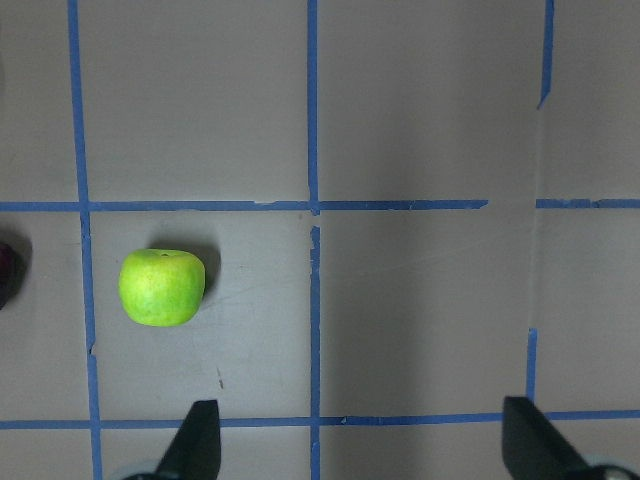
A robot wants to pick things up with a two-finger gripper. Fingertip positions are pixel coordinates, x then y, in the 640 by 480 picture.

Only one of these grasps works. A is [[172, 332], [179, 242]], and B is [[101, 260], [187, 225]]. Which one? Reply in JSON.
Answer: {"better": "A", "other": "slips"}

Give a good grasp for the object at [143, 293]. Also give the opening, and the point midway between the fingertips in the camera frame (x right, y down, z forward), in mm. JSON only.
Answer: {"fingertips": [[116, 282], [209, 290]], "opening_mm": 90, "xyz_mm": [-155, 43, 451]}

